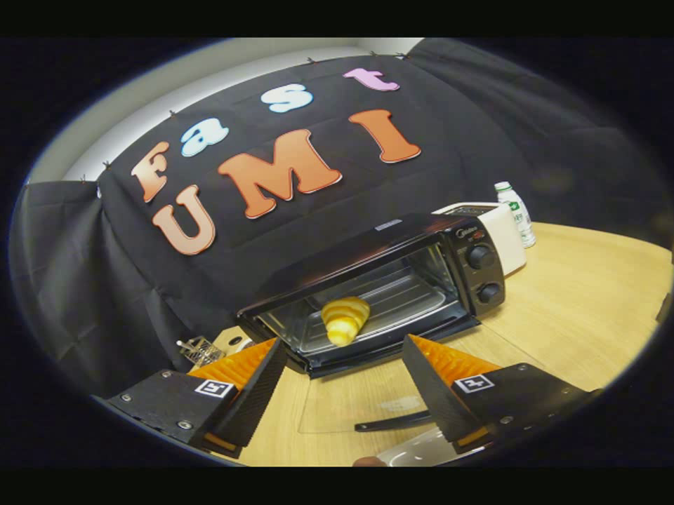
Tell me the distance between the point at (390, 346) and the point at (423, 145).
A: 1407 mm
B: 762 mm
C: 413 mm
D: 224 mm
B: 762 mm
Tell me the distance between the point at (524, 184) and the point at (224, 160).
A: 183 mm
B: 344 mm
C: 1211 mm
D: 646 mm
C: 1211 mm
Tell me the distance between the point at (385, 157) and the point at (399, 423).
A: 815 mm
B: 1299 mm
A: 815 mm
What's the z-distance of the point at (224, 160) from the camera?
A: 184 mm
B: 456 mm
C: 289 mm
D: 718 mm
D: 718 mm
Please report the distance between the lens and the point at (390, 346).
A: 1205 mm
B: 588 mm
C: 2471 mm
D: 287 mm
D: 287 mm
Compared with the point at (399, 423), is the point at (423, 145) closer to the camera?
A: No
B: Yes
A: No
